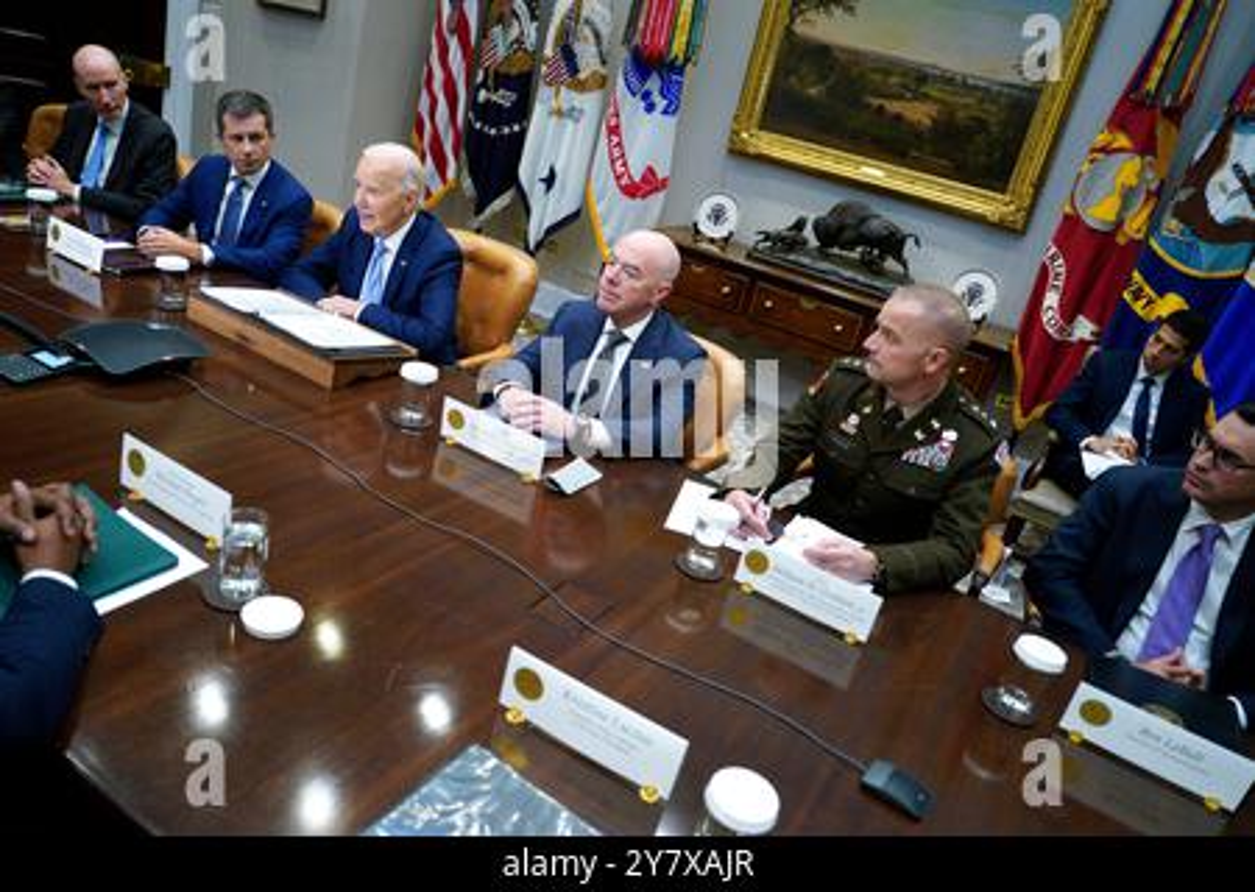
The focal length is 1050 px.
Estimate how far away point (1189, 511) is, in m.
2.119
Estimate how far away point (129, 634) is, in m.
1.475
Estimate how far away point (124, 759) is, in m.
1.308
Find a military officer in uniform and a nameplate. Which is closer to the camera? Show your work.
Military officer in uniform: pixel (888, 452), depth ≈ 230.6 cm
Nameplate: pixel (592, 723), depth ≈ 142.2 cm
Depths: 142.2 < 230.6
Closer: nameplate
